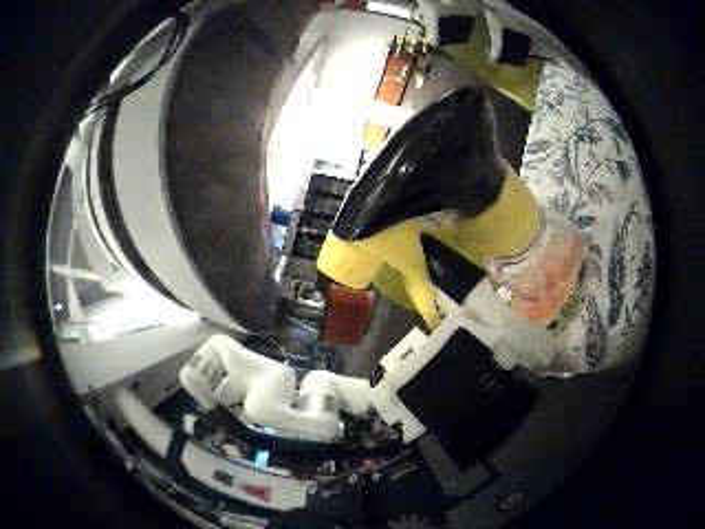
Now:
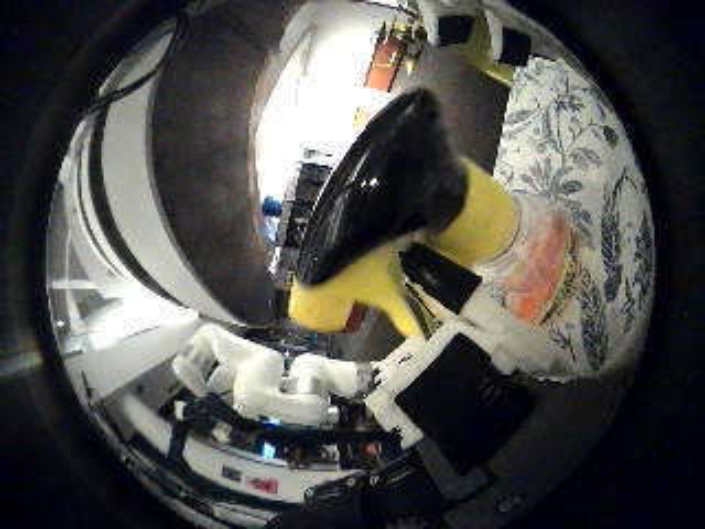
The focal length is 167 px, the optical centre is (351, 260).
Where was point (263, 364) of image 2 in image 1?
[274, 379]
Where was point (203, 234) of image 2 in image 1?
[211, 237]
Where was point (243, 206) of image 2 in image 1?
[251, 210]
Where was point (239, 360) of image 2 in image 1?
[249, 373]
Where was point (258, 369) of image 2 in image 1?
[270, 384]
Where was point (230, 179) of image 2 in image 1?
[240, 182]
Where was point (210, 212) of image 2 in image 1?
[219, 215]
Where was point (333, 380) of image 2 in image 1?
[345, 397]
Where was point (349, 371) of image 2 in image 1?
[359, 388]
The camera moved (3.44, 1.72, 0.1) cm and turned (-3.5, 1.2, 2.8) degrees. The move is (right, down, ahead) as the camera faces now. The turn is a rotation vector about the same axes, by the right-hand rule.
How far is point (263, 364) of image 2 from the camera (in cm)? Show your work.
Match in image 1: (274, 379)
Lens distortion: too large to triangulate
Depth by eye: about 29.9 cm
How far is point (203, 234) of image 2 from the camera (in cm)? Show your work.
Match in image 1: (211, 237)
Lens distortion: too large to triangulate
Depth by eye: about 165.8 cm
